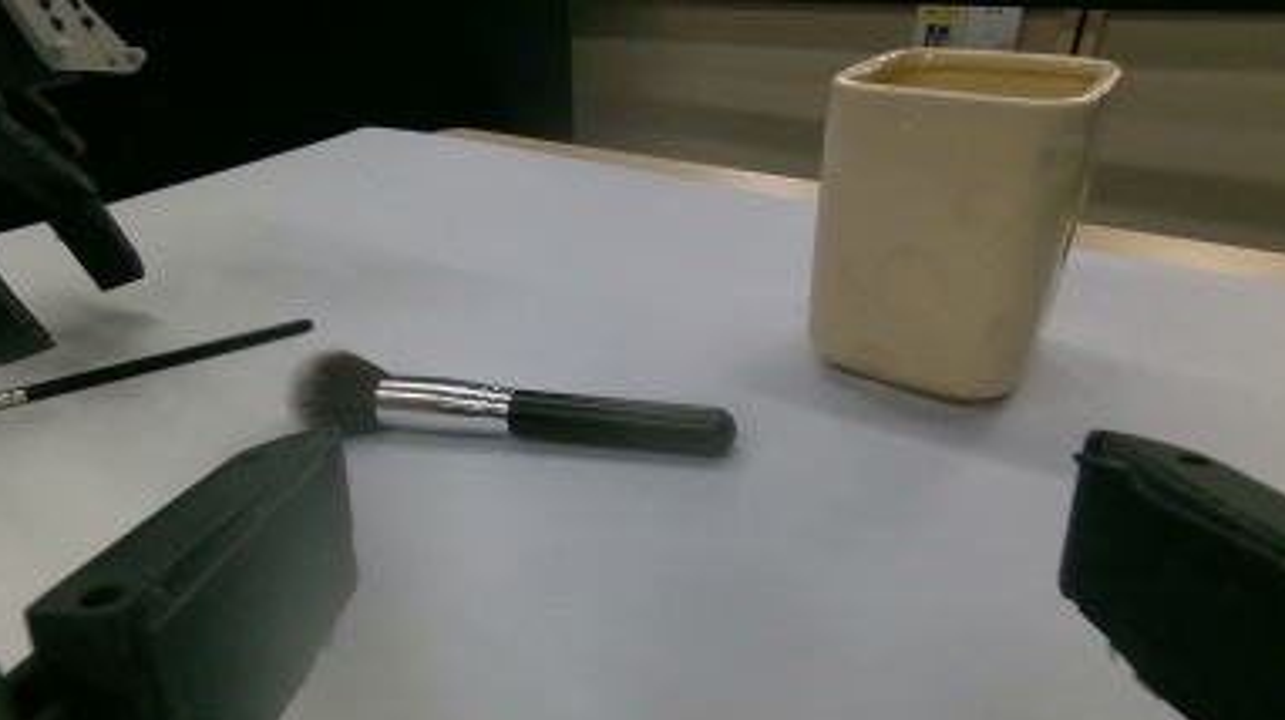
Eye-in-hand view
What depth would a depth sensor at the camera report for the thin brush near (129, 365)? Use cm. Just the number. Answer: 32.2
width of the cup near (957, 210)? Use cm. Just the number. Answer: 8.4
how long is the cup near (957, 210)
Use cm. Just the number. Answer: 13.2
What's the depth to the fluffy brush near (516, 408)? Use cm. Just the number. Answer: 25.9
